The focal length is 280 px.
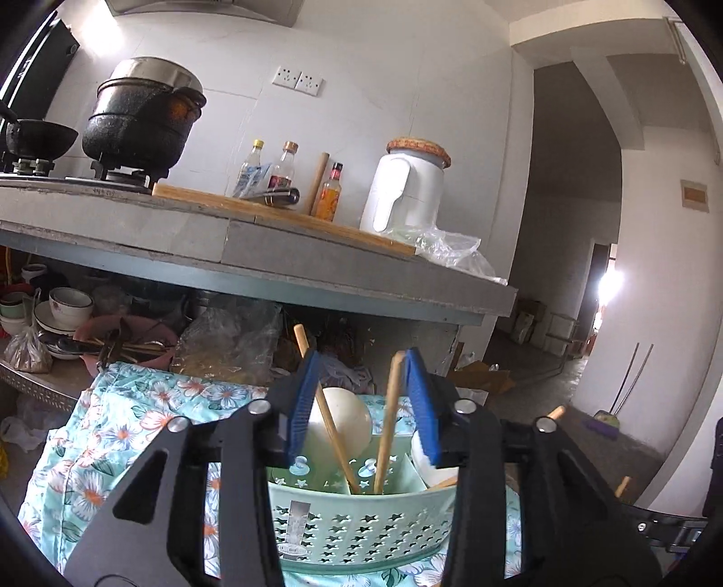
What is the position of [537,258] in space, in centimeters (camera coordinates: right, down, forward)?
(294.6, -49.5, 403.2)

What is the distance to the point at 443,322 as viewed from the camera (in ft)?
1.853

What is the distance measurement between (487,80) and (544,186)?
378.5 centimetres

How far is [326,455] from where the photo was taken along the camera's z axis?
16.7 cm

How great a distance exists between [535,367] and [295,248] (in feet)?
11.224

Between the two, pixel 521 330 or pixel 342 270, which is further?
pixel 521 330

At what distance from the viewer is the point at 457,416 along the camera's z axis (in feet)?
0.244

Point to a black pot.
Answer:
[140, 122]

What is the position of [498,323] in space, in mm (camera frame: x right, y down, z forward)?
(2364, 636, 4438)

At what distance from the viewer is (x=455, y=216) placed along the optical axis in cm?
117.7

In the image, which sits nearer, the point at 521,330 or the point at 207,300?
the point at 207,300

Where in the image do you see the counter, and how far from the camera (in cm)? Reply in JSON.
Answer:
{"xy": [316, 280], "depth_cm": 37.8}

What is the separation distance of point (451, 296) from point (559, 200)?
15.922ft

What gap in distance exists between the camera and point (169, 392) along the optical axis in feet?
1.083

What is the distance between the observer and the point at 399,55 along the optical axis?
0.883m

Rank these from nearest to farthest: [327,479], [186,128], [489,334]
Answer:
[327,479] → [186,128] → [489,334]

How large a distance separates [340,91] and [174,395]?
41.19 inches

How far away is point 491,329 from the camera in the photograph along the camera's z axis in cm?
150.1

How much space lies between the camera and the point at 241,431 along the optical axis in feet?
0.208
